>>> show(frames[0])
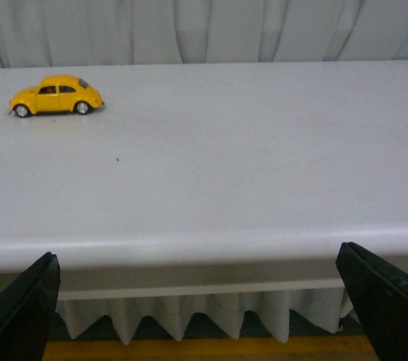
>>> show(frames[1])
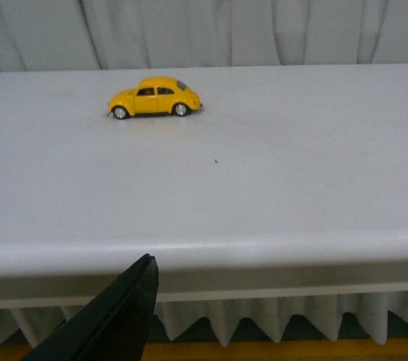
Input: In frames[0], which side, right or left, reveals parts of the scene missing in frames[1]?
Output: right
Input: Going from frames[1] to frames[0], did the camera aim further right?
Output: yes
